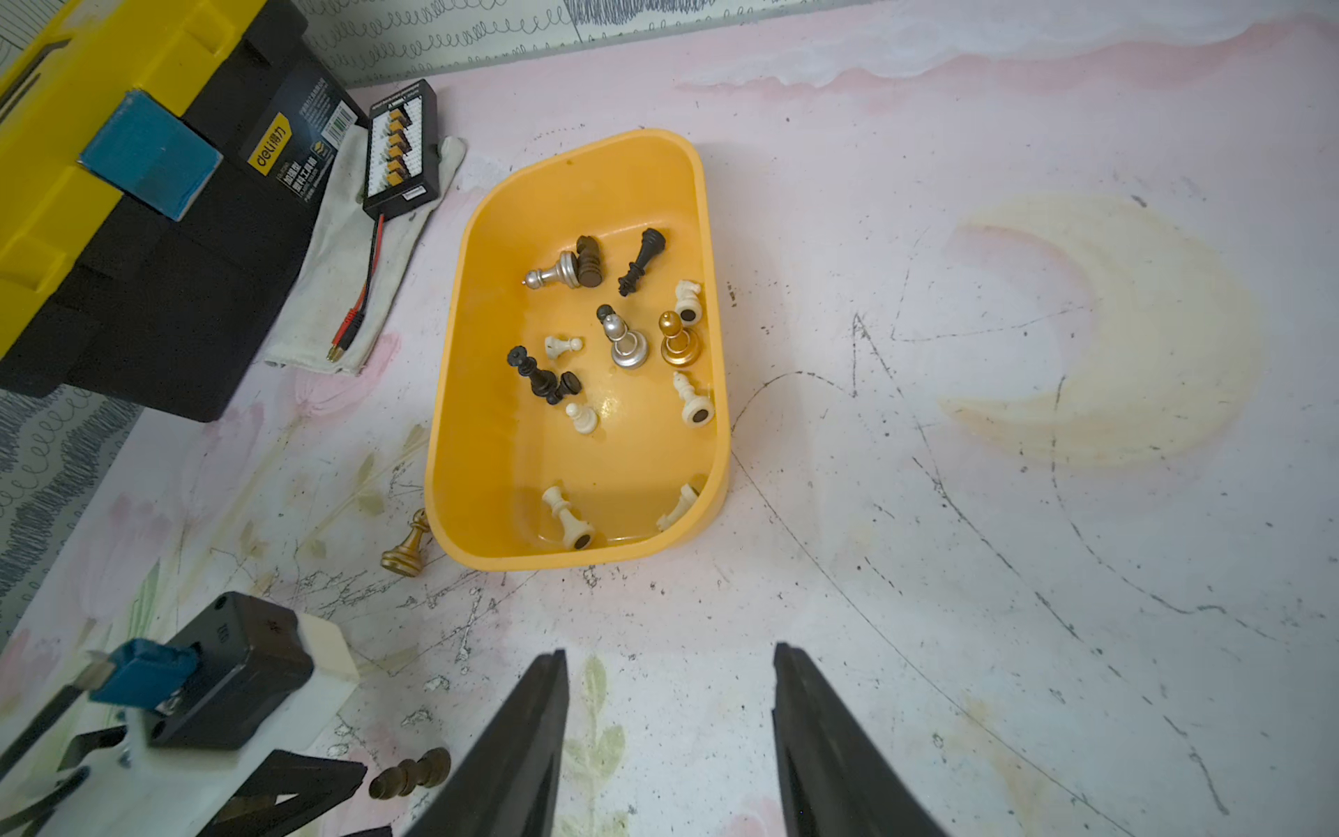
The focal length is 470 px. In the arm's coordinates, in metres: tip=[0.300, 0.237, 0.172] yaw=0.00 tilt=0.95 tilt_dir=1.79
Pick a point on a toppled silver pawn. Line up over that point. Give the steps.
Toppled silver pawn: at (630, 350)
Spot straight below the gripper: (755, 665)
Offset right in the picture ≈ -0.063 m
Offset up in the picture ≈ 0.165 m
Picture right, in the arm's axes = (cos(yaw), sin(yaw)) = (cos(0.00), sin(0.00)) = (1.000, 0.000)
Picture up, in the arm's axes = (-sin(yaw), cos(yaw)) = (0.000, 1.000)
Move = offset right · picture right + offset up · picture up = -0.063 · (1.000, 0.000) + 0.165 · (0.000, 1.000) = (-0.063, 0.165) m
Target = tip + move = (0.300, 0.237) + (-0.063, 0.165) = (0.237, 0.402) m
Length of the move = √((-0.063)² + 0.165²) = 0.177 m
Lined up to begin with (within 0.02 m)? 0.177 ≥ 0.02, so no
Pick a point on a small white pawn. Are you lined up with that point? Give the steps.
Small white pawn: at (579, 530)
Spot straight below the gripper: (755, 665)
Offset right in the picture ≈ -0.092 m
Offset up in the picture ≈ 0.062 m
Picture right, in the arm's axes = (cos(yaw), sin(yaw)) = (cos(0.00), sin(0.00)) = (1.000, 0.000)
Picture up, in the arm's axes = (-sin(yaw), cos(yaw)) = (0.000, 1.000)
Move = offset right · picture right + offset up · picture up = -0.092 · (1.000, 0.000) + 0.062 · (0.000, 1.000) = (-0.092, 0.062) m
Target = tip + move = (0.300, 0.237) + (-0.092, 0.062) = (0.208, 0.299) m
Length of the move = √((-0.092)² + 0.062²) = 0.111 m
Lined up (within 0.02 m)? 0.111 ≥ 0.02, so no
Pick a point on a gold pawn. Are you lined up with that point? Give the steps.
Gold pawn: at (402, 559)
Spot straight below the gripper: (755, 665)
Offset right in the picture ≈ -0.212 m
Offset up in the picture ≈ 0.052 m
Picture right, in the arm's axes = (cos(yaw), sin(yaw)) = (cos(0.00), sin(0.00)) = (1.000, 0.000)
Picture up, in the arm's axes = (-sin(yaw), cos(yaw)) = (0.000, 1.000)
Move = offset right · picture right + offset up · picture up = -0.212 · (1.000, 0.000) + 0.052 · (0.000, 1.000) = (-0.212, 0.052) m
Target = tip + move = (0.300, 0.237) + (-0.212, 0.052) = (0.088, 0.289) m
Length of the move = √((-0.212)² + 0.052²) = 0.218 m
Lined up (within 0.02 m)? 0.218 ≥ 0.02, so no
